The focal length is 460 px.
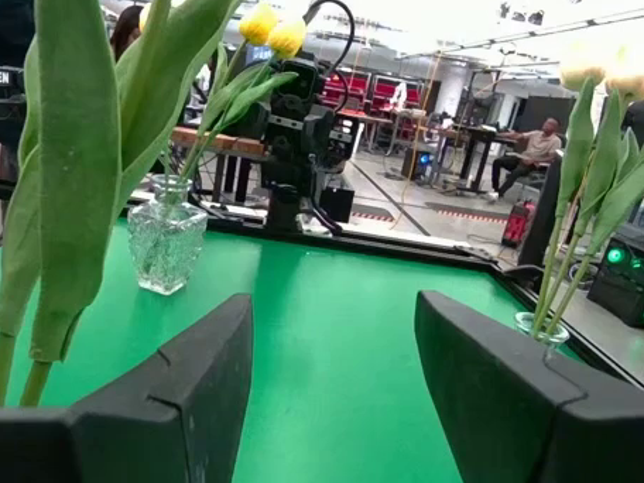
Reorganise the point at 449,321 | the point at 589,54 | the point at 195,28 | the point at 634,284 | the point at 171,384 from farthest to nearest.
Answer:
the point at 634,284 > the point at 589,54 > the point at 195,28 > the point at 449,321 > the point at 171,384

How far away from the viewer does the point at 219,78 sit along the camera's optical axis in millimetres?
526

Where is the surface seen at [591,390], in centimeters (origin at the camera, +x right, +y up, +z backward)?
(3.6, -2.0, -6.4)

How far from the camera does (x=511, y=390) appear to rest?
6.9 centimetres

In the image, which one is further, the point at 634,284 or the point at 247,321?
the point at 634,284

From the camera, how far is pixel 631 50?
1.190 feet

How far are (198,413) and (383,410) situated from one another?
0.370 metres

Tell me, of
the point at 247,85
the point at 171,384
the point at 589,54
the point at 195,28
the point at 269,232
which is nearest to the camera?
the point at 171,384

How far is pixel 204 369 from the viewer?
0.223 feet

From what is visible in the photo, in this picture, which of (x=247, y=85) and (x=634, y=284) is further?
(x=634, y=284)

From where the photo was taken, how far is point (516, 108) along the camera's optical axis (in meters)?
5.400

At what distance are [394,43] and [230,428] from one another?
5568mm

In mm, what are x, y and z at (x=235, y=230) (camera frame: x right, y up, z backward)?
(-157, 19, -810)

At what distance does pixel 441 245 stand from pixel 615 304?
3.358 metres

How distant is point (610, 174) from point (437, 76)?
534.9cm

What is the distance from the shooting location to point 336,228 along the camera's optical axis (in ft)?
2.817

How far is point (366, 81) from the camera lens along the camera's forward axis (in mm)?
5219

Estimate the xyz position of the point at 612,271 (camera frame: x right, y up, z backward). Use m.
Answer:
(2.180, -0.229, -3.629)

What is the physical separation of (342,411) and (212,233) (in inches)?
18.61

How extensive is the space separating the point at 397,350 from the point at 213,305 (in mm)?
216

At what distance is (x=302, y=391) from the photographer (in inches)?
16.09

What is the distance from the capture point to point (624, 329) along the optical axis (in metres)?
3.397

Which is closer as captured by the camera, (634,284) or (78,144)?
(78,144)
